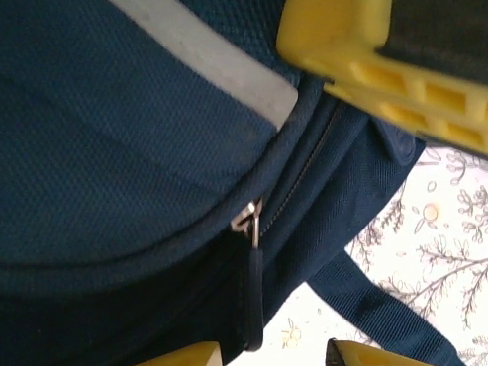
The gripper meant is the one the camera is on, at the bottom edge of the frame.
How should I move — left/right, up/down — so the gripper aims at the zipper track at pixel (340,110)? Reply in plain English.
Answer: Needs 18 mm right and 52 mm up to point at the zipper track at pixel (340,110).
So is the strap at pixel (341,285) left of the fingers, or right of them? Reply in plain English.
Answer: I'd say right.
Range to the strap at pixel (341,285)? Reply in plain English.
Answer: Its depth is about 175 mm.
How much reach is still needed along the approach axis to get level with the zipper track at pixel (340,110)? Reply in plain English.
Answer: 41 mm forward.
